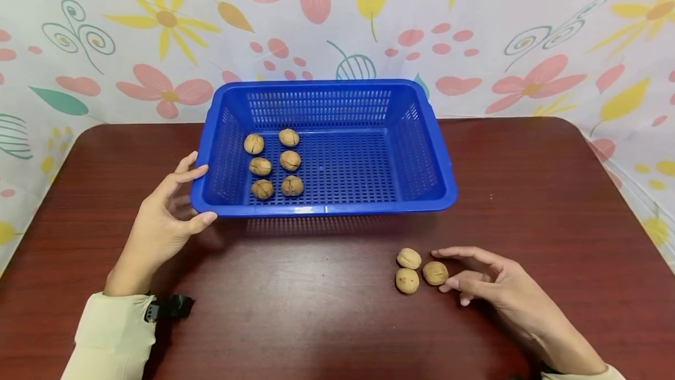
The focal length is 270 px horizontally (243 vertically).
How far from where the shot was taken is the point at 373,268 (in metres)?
0.405

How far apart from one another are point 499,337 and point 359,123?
0.431m

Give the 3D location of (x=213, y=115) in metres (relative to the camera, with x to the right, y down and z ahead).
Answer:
(-0.192, -0.128, 0.400)

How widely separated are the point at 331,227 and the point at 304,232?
0.146ft

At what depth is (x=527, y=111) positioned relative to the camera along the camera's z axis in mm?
553

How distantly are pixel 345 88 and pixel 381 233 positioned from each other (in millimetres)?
287

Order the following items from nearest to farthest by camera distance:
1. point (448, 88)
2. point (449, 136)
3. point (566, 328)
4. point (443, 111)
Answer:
point (566, 328)
point (448, 88)
point (443, 111)
point (449, 136)

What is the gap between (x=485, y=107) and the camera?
530mm

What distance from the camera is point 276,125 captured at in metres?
0.521

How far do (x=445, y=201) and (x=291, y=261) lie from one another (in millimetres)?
239

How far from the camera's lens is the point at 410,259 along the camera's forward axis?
391 mm

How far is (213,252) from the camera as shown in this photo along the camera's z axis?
1.310ft

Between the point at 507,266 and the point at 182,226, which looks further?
the point at 507,266

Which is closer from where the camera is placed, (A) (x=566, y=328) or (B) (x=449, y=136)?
(A) (x=566, y=328)

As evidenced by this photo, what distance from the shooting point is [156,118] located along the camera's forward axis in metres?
0.508

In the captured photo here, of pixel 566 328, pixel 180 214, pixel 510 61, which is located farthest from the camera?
pixel 510 61

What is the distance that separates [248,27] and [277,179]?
0.824 ft

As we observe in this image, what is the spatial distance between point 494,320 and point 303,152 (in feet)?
1.336

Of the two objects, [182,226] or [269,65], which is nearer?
[182,226]

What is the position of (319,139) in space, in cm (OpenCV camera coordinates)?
(-3.6, -10.8, 51.3)

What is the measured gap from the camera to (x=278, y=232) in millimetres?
424

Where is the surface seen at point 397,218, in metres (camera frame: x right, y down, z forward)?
(0.098, 0.052, 0.446)

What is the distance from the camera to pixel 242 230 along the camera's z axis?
1.374 feet
